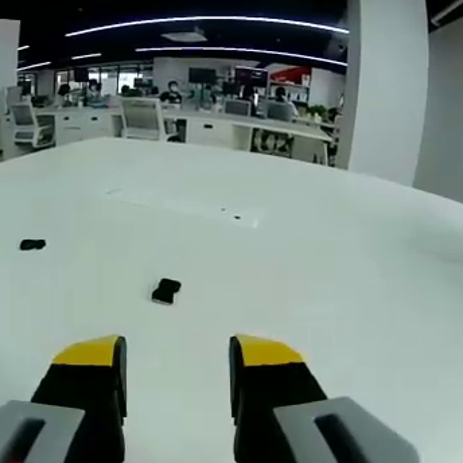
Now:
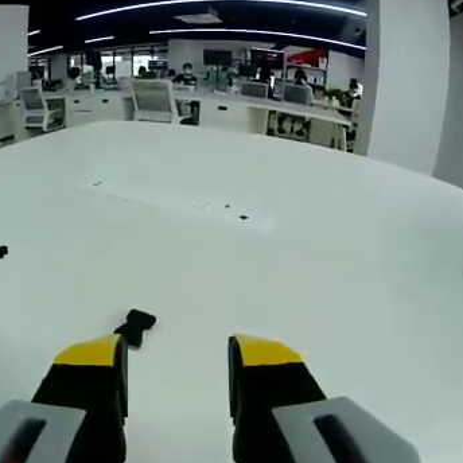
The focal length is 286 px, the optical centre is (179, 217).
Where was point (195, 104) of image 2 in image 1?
[181, 122]
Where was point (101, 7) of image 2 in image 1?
[91, 24]
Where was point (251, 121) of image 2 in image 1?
[235, 139]
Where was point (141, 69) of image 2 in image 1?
[125, 86]
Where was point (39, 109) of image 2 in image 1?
[29, 125]
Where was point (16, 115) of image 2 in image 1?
[6, 130]
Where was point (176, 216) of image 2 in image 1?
[183, 217]
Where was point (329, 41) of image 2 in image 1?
[312, 58]
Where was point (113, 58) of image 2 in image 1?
[99, 75]
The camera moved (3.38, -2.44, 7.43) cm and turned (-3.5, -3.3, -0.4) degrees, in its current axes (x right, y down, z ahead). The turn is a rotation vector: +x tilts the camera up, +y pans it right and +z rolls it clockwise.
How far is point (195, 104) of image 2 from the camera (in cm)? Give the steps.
In image 1: (181, 122)
Lens distortion: too large to triangulate
Depth by eye ≈ 225.8 cm
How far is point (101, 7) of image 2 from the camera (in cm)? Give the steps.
In image 1: (91, 24)
Lens distortion: too large to triangulate
Depth by eye ≈ 411.3 cm
